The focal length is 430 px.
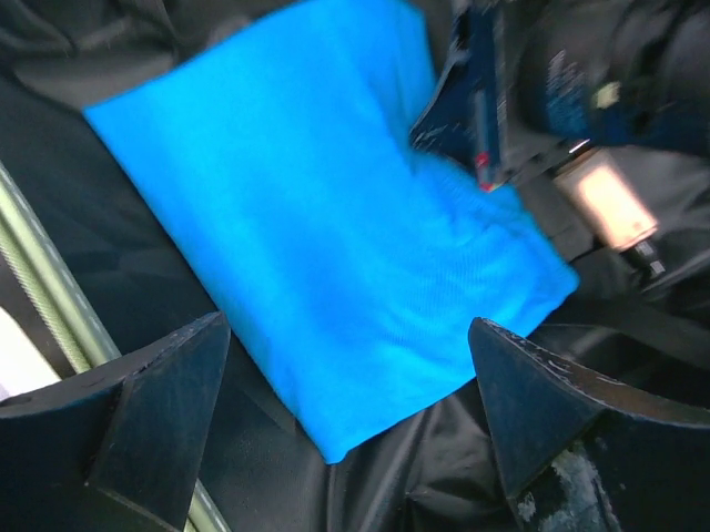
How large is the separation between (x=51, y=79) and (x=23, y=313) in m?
0.142

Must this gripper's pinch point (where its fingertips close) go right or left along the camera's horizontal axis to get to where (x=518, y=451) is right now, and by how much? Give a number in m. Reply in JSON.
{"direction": "right", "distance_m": 0.042}

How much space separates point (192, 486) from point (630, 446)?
0.343 feet

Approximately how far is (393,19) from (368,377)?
231 millimetres

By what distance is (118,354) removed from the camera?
0.152m

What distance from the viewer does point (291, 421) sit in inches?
9.12

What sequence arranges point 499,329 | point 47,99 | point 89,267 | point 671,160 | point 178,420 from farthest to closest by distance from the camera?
1. point 671,160
2. point 47,99
3. point 89,267
4. point 499,329
5. point 178,420

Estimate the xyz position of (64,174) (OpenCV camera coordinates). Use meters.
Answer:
(-0.129, -0.042, 0.189)

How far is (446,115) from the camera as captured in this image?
0.250 metres

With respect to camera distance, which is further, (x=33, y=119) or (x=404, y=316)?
(x=404, y=316)

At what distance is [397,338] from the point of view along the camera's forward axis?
24.4cm

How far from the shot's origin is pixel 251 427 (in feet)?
0.702

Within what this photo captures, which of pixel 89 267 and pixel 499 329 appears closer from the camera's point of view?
pixel 499 329

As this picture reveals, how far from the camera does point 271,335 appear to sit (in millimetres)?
228

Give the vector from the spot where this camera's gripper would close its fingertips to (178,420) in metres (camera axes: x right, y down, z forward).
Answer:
(-0.041, 0.017, -0.045)

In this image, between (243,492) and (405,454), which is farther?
(405,454)

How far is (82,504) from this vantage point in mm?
69

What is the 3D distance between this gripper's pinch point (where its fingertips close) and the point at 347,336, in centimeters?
9.1

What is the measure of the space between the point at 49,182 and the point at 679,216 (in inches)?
14.99

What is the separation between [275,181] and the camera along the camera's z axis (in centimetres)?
24.1

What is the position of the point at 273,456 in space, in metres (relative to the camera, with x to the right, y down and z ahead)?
(-0.041, 0.093, 0.215)

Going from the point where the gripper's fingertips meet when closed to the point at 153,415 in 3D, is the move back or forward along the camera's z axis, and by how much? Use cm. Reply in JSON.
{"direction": "back", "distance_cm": 5.8}

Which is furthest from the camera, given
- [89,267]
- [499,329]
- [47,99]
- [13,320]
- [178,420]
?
[47,99]

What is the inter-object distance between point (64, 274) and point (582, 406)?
157 millimetres

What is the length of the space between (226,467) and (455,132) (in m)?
0.213

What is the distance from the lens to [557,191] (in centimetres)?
31.1

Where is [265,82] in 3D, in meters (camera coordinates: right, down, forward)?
(-0.052, -0.108, 0.246)
